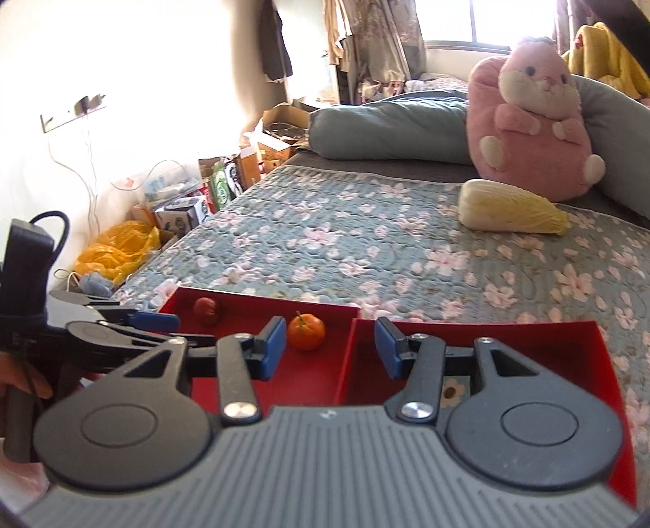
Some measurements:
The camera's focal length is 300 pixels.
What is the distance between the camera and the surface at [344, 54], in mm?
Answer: 1810 millimetres
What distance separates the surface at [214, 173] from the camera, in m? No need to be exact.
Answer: 1.46 metres
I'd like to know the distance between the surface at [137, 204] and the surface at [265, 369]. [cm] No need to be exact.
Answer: 149 centimetres
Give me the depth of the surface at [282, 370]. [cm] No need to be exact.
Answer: 29 centimetres
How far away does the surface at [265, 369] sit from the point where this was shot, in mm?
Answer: 94 millimetres
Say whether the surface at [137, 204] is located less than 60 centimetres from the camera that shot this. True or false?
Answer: false
